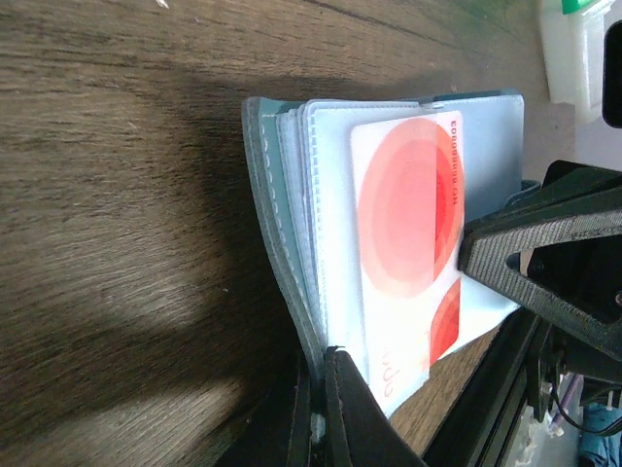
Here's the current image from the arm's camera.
What's the camera depth reading for the surface at (x=511, y=388)? Round it. Write numbers in words. twenty-nine centimetres
Verify: the surface at (x=442, y=408) has smaller depth from the camera than the surface at (x=359, y=115). True or false? false
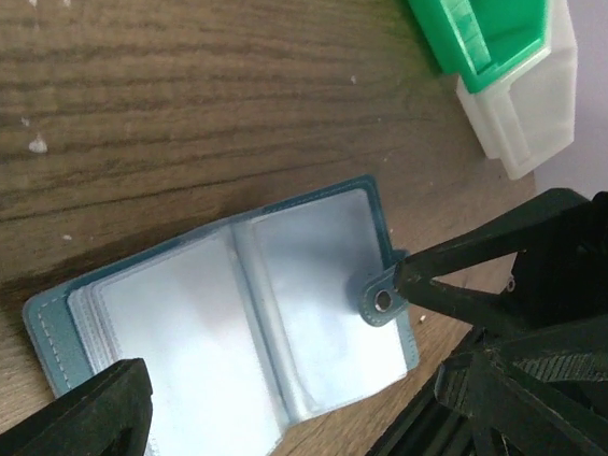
What's the camera depth reading for the surface at (x=326, y=59)? Round it. Write numbers in words. twenty-five centimetres
Verify: the surface at (x=603, y=356) has smaller depth from the camera than the surface at (x=366, y=170). True or false? true
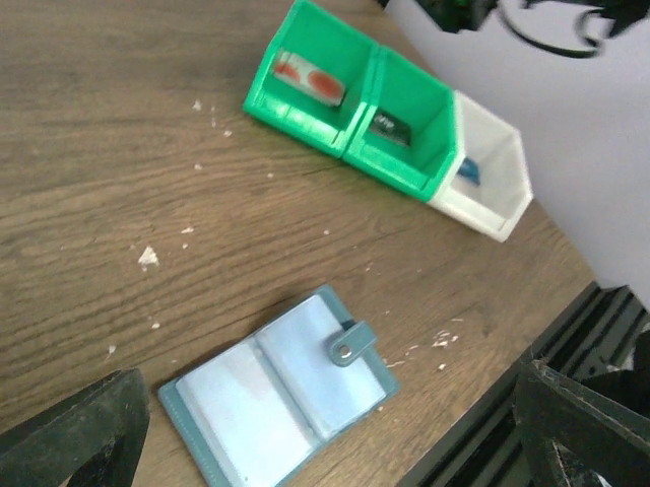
What's the camera depth reading for the surface at (x=486, y=463)? Round it. Write numbers in words. thirty-seven centimetres
Verify: the surface at (x=85, y=176) has smaller depth from the camera than the surface at (x=572, y=276). True or false? true
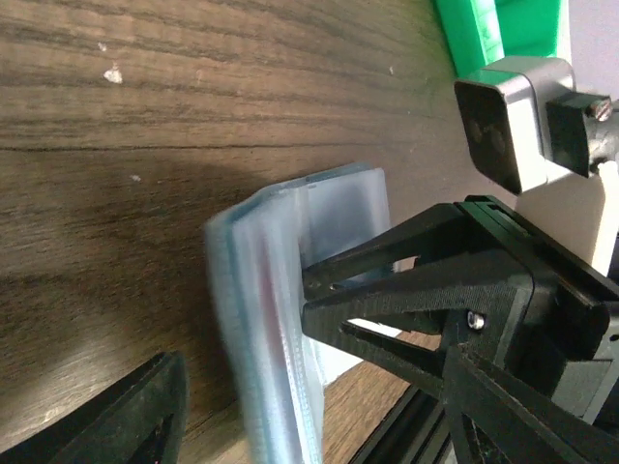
What's the camera depth reading for the surface at (x=44, y=21)? Round it. Write numbers in words. ten centimetres
Verify: the surface at (x=140, y=423) has smaller depth from the camera than the surface at (x=105, y=261). True or false? true
